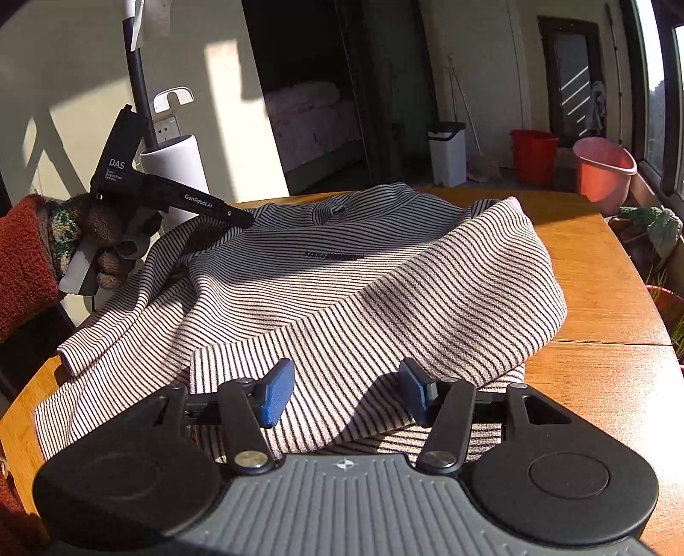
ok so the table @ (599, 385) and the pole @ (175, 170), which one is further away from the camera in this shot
the pole
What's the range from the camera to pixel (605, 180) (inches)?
45.3 inches
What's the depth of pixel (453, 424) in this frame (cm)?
6.8 centimeters
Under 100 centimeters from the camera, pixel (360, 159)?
no
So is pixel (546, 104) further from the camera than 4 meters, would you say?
no
